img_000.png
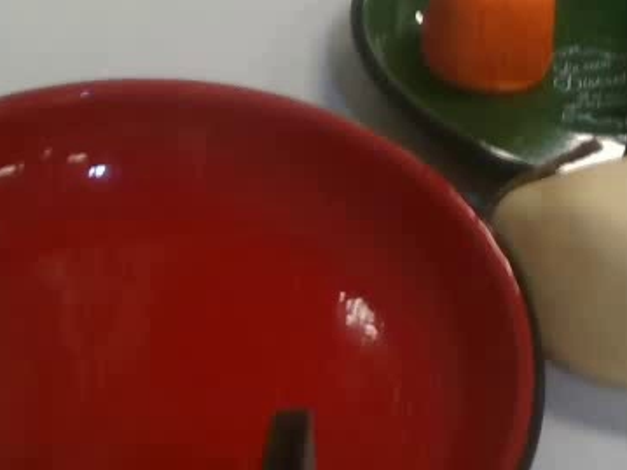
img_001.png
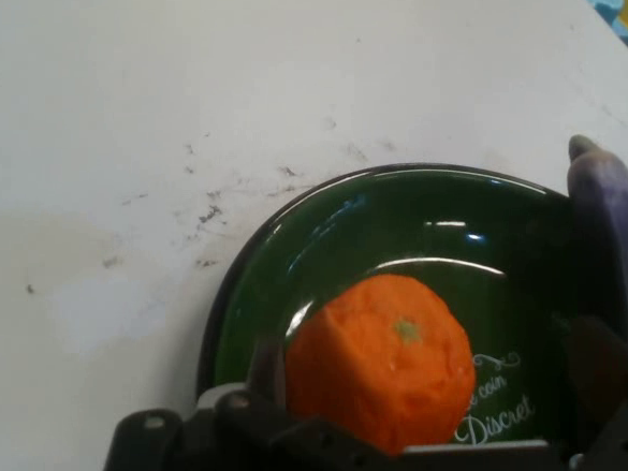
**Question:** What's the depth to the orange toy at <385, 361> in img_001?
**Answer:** 20.0 centimetres

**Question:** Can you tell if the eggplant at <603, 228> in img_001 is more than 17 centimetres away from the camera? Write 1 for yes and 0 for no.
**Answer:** 1

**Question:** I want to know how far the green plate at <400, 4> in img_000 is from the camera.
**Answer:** 50.7 centimetres

